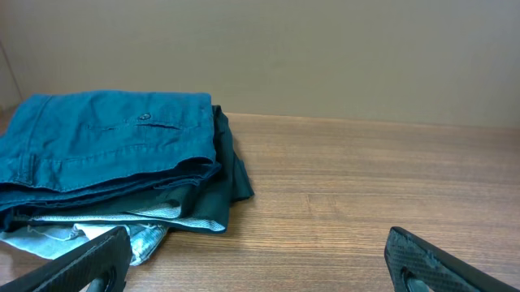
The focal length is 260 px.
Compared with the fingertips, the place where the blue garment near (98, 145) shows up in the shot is higher.
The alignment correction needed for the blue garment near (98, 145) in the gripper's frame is 184 mm left and 58 mm down.
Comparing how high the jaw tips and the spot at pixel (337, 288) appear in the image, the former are higher.
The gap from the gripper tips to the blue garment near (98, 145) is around 276 mm.
